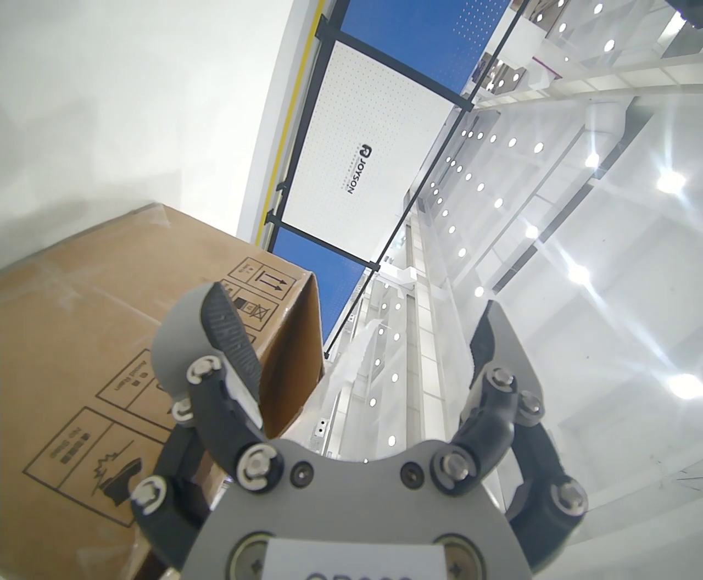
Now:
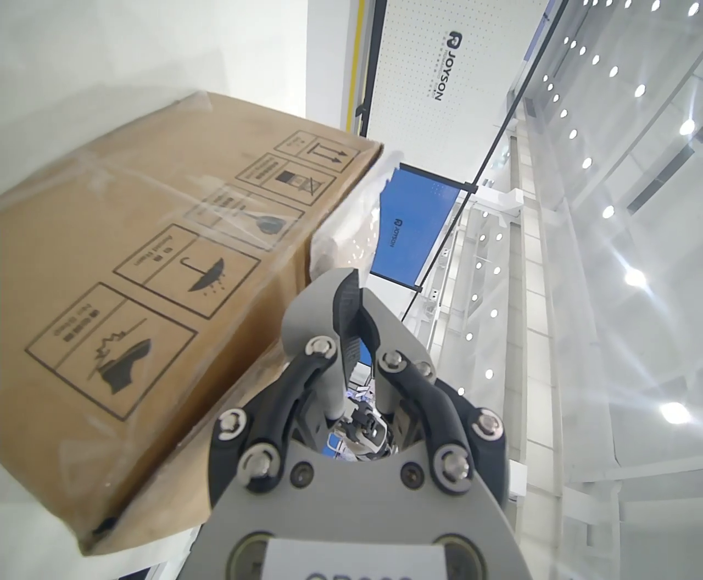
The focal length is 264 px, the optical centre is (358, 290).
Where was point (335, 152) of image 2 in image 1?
[277, 281]
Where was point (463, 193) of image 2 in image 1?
[368, 270]
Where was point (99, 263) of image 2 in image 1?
[81, 387]
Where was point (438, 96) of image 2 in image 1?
[350, 190]
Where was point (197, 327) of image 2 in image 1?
hidden
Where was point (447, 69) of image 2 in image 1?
[358, 171]
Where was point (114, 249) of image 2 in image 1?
[93, 373]
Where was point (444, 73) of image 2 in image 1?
[355, 173]
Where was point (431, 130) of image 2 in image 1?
[343, 215]
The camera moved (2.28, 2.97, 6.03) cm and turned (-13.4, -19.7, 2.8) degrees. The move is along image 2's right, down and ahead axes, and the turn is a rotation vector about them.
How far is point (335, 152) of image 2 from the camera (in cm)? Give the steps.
In image 1: (277, 281)
Lens distortion: small
Without the rotation = (277, 281) rotated by (13.4, 19.7, -2.8) degrees = (368, 221)
Parallax in y = 221 - 152 = 69 px
Pixels from centre = 221 - 290 = -69 px
Depth = (focal length · move down - pixels from centre · move ahead) / parallax = (264 · 2.97 - (-69) · 6.03) / 69 = (784.08 - (-416.07)) / 69 = 1200.15 / 69 = 17.4 cm
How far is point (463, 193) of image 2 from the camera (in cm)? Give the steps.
In image 1: (368, 270)
Lens distortion: small
Without the rotation = (368, 270) rotated by (13.4, 19.7, -2.8) degrees = (465, 198)
Parallax in y = 198 - 193 = 5 px, too small to triangulate
Depth by eye ≈ 228.1 cm
